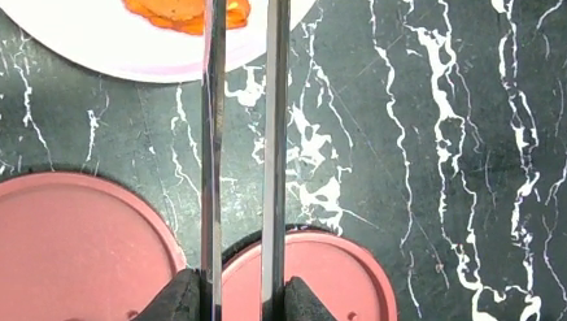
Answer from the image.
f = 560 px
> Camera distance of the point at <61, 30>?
approximately 0.274 meters
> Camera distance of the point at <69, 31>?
approximately 0.276 meters
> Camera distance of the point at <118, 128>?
approximately 0.310 meters
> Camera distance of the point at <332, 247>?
approximately 0.366 meters
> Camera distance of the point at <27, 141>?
approximately 0.293 meters
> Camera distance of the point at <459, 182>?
approximately 0.402 meters
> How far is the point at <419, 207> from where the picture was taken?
approximately 0.393 meters
